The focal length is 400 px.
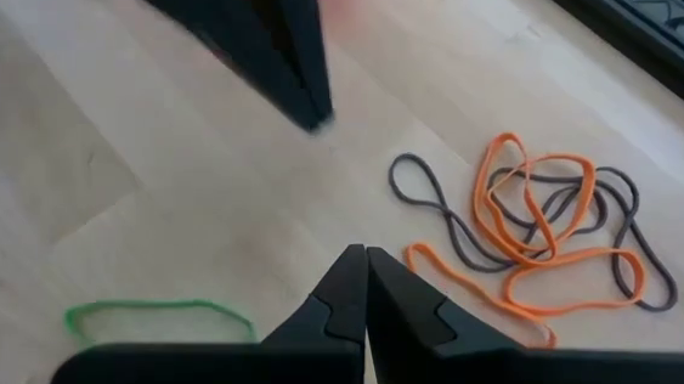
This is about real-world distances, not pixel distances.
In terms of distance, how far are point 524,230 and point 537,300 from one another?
0.037 meters

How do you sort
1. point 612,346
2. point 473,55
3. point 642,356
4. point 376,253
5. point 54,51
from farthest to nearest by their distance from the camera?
point 473,55 > point 54,51 > point 612,346 > point 376,253 > point 642,356

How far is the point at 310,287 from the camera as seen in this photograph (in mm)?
187

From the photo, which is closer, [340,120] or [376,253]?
[376,253]

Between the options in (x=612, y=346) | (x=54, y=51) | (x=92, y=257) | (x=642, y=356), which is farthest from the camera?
(x=54, y=51)

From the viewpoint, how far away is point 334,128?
224mm

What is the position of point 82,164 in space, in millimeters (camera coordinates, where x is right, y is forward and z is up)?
(-131, 193, 14)

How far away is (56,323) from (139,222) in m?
0.053

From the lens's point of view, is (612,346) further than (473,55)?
No

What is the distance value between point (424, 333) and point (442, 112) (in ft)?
0.646

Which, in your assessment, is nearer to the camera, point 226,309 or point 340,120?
point 226,309

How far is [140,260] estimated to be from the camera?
0.179 meters

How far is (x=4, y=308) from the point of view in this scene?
0.535ft

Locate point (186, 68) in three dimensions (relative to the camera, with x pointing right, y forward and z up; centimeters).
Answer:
(-9.0, 22.6, 7.1)

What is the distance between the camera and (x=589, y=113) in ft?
0.839

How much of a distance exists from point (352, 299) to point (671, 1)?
1.197ft

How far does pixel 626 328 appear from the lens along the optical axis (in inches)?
7.93

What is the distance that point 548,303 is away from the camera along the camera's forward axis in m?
0.201

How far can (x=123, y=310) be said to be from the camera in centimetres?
17.0

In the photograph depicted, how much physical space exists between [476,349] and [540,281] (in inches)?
6.74

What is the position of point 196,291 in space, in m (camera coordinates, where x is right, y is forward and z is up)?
(-0.067, 0.178, -0.045)

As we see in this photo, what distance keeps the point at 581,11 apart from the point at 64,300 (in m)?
0.362

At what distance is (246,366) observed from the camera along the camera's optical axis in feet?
0.114
